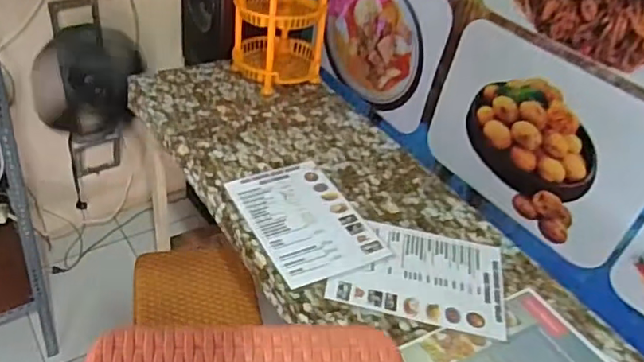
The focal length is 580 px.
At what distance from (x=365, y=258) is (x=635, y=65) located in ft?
2.17

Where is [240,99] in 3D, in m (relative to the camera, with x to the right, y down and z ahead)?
(-0.208, -0.202, 1.429)

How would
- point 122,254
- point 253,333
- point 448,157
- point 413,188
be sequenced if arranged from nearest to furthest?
point 253,333 → point 413,188 → point 448,157 → point 122,254

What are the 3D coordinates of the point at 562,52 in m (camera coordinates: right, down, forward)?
(0.507, -0.274, 1.352)

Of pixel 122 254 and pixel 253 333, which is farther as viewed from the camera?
pixel 122 254

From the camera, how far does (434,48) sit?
162.9cm

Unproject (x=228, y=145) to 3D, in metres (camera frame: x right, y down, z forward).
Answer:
(-0.212, -0.080, 1.272)

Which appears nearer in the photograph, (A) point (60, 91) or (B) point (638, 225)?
(B) point (638, 225)

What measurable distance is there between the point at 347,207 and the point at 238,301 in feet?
1.25

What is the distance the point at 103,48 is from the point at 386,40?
86.4 centimetres

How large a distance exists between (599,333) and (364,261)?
393 millimetres

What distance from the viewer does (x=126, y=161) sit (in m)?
2.00

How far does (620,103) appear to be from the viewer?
4.244 feet

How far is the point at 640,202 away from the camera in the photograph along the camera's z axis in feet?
4.36

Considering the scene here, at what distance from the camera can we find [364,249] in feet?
3.58

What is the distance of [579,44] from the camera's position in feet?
4.33

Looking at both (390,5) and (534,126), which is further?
(390,5)

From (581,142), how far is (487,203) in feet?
1.03

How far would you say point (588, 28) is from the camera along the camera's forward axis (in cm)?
129.4

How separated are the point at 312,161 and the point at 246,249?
288mm

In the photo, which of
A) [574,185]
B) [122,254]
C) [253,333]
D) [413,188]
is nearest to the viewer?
[253,333]

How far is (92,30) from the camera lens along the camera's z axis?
1.68 metres

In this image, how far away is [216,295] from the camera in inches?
52.83
